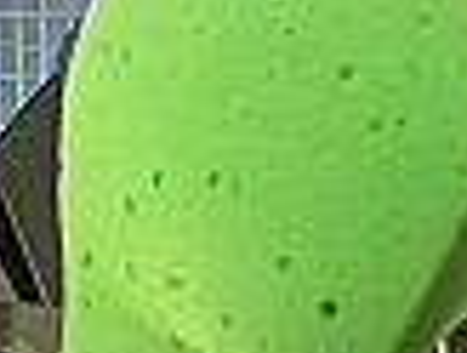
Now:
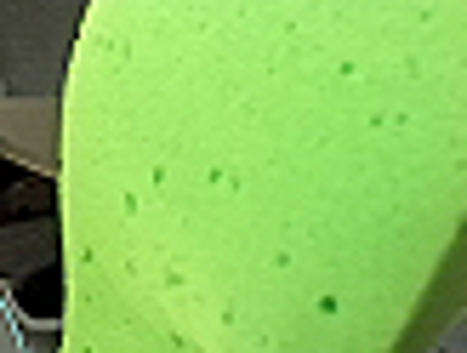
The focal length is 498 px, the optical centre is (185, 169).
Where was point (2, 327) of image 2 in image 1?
out of view
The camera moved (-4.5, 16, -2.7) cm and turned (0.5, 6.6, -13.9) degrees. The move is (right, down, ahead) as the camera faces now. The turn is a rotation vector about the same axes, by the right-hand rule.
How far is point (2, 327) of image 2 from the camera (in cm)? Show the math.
In image 1: out of view, so can't triangulate
Depth by eye ~ 49.6 cm
